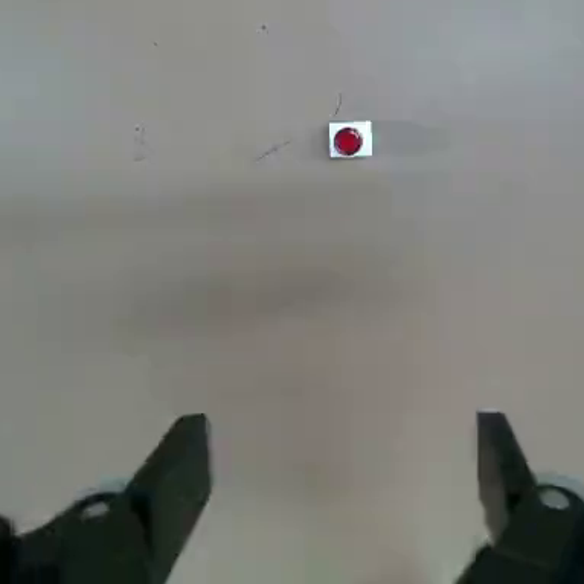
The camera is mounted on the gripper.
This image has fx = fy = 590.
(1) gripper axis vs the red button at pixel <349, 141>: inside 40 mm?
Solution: Nope.
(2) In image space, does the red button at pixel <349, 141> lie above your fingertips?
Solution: Yep.
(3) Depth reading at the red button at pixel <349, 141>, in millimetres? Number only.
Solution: 498
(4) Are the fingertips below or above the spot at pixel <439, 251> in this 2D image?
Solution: Below.
